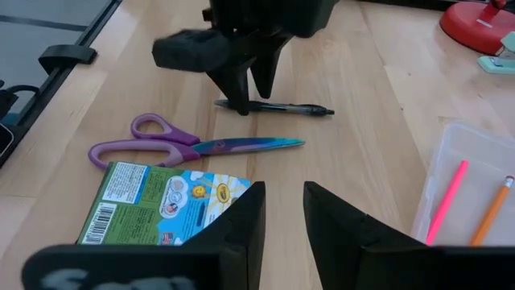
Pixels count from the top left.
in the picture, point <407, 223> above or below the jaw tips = below
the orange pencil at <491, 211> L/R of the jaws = right
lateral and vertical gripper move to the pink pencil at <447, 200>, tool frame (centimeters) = 17.7 to the right, 8.5 down
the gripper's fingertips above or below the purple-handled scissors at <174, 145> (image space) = below
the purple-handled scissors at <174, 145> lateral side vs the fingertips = left
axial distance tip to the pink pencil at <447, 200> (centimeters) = 12.7
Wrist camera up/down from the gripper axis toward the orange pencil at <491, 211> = down
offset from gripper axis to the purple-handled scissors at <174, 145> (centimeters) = 9.3 to the left, 3.2 down
